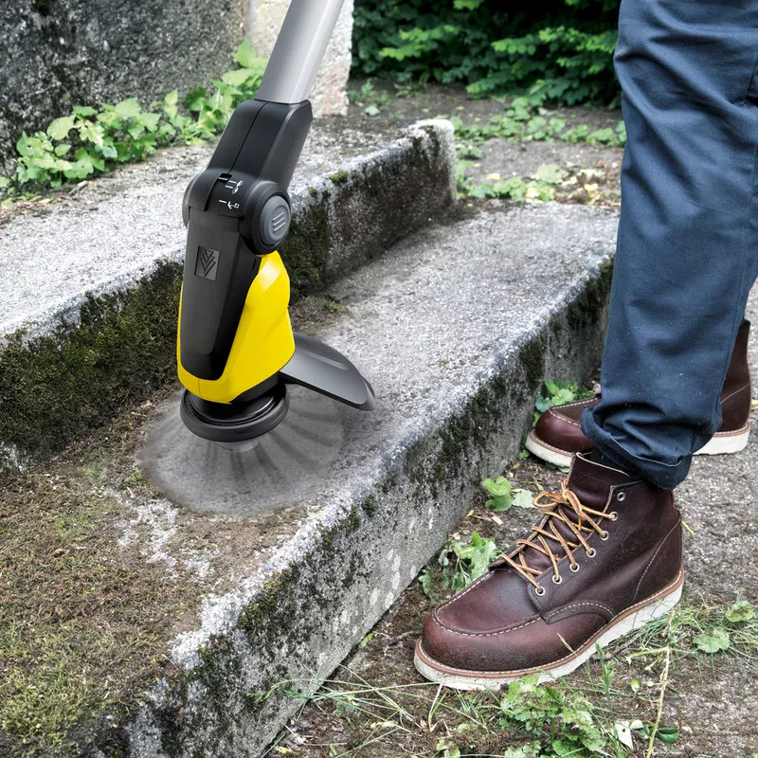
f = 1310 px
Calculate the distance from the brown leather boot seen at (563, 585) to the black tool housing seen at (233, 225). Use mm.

approx. 500 millimetres

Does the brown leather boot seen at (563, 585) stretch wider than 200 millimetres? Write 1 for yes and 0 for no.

0

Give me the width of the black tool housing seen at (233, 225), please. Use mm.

approx. 97 millimetres

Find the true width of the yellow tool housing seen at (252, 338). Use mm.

approx. 118 millimetres

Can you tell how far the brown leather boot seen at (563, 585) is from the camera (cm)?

approx. 134.3 centimetres

